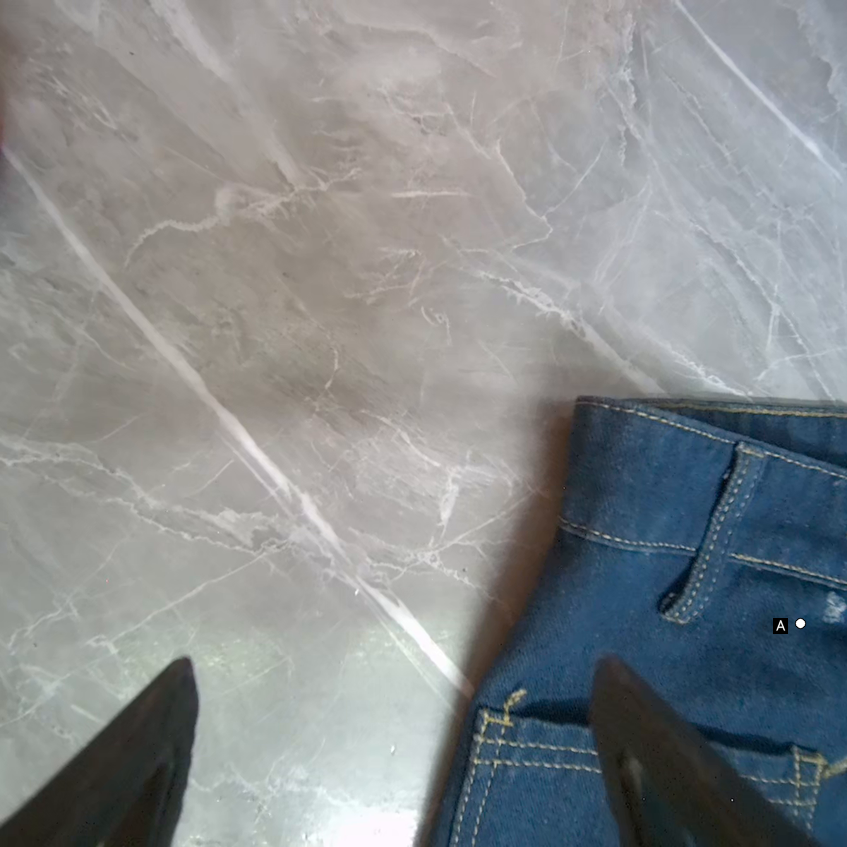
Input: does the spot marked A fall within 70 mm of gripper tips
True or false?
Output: False.
